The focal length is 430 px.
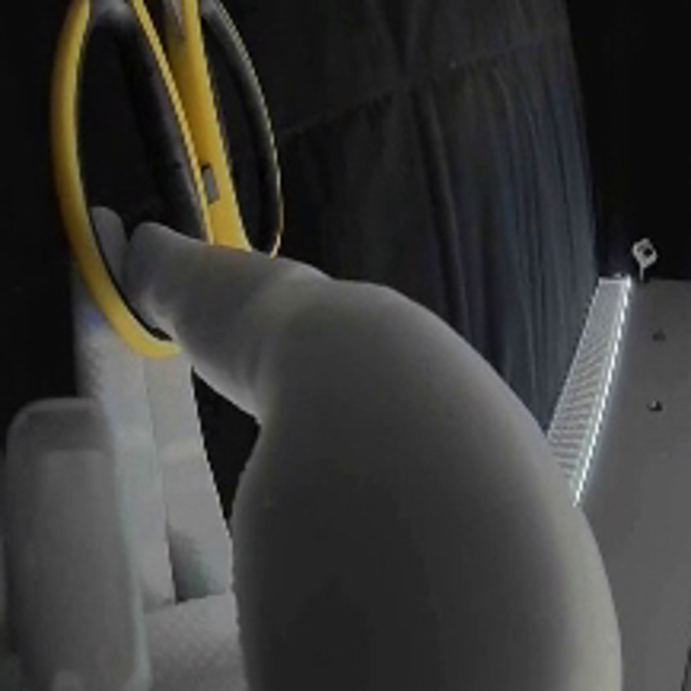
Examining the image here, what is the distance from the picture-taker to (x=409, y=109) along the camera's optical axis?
0.860m

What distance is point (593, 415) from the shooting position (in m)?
1.861

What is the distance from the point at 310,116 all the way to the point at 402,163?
26.1 centimetres

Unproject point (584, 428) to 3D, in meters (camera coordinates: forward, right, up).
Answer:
(1.830, 1.102, -0.279)

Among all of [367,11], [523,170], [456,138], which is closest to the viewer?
[367,11]

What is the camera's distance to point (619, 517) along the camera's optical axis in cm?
147.3

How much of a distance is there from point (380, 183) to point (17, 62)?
0.616 m

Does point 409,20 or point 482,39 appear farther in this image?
point 482,39

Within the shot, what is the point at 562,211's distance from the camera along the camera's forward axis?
1867mm

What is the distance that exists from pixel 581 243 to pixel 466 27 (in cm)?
152.4

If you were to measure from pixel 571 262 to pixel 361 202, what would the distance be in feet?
5.598

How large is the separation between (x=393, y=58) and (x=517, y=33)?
0.895 meters

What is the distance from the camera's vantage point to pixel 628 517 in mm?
1457

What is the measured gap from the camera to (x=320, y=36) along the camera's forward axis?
0.656 m

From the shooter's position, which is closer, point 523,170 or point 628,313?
point 523,170

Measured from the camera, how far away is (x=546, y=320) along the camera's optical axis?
5.679 feet

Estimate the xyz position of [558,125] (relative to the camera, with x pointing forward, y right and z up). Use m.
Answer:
(1.801, 0.998, 0.798)

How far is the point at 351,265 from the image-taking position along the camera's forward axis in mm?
754

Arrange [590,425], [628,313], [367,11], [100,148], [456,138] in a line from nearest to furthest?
[100,148] < [367,11] < [456,138] < [590,425] < [628,313]

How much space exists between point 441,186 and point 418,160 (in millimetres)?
100

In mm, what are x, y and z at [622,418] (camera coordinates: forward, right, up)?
(1809, 1299, -243)

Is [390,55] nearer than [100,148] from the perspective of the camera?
No

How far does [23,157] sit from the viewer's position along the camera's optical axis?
1.142ft
